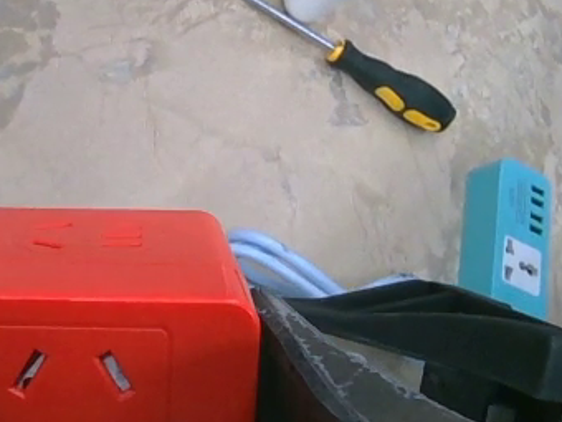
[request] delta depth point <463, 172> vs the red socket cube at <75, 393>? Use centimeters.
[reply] Around 46.8 cm
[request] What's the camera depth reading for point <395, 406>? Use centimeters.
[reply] Around 9.9 cm
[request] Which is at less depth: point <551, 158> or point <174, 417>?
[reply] Point <174, 417>
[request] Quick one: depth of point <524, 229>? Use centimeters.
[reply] Around 53.7 cm
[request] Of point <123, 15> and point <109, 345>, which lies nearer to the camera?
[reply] Point <109, 345>
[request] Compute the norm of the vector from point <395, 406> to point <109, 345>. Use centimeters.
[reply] Around 4.0 cm
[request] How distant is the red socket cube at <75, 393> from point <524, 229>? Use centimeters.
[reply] Around 47.7 cm
